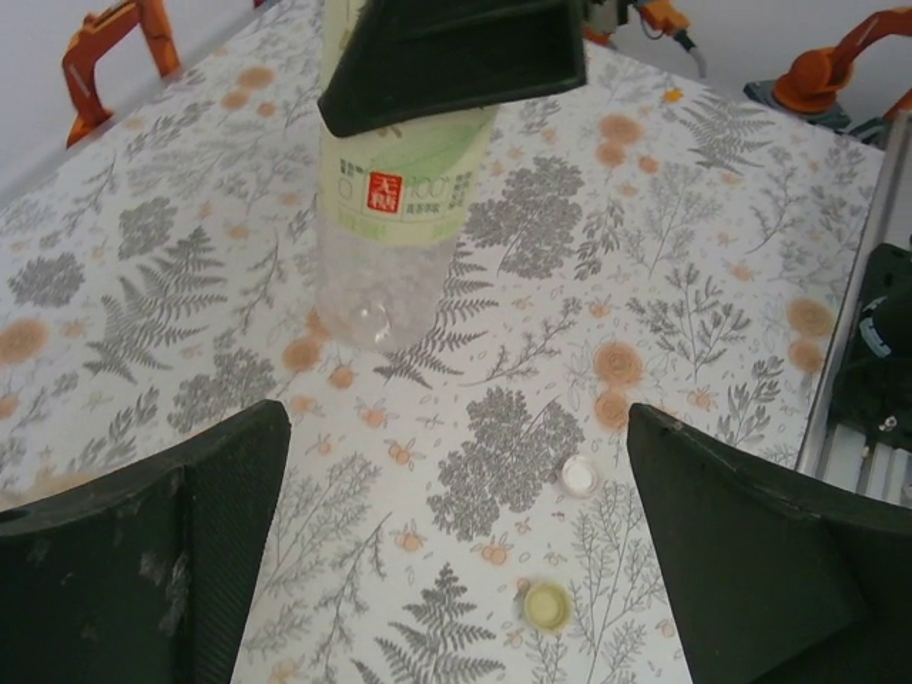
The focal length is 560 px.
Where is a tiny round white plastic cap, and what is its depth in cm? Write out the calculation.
Location: (579, 473)
Edges: (579, 455), (579, 496)
Apparent size = 496 - 455 = 41 px
True size ~ 2.9 cm
Depth = focal length * true size / apparent size = 560 * 2.9 / 41 = 39.6 cm
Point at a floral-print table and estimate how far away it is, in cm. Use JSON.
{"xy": [741, 287], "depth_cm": 49.2}
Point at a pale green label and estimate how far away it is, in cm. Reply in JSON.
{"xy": [406, 187], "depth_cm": 20.4}
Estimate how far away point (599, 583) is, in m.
0.372
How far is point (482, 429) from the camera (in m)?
0.423
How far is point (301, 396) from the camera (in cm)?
43.1
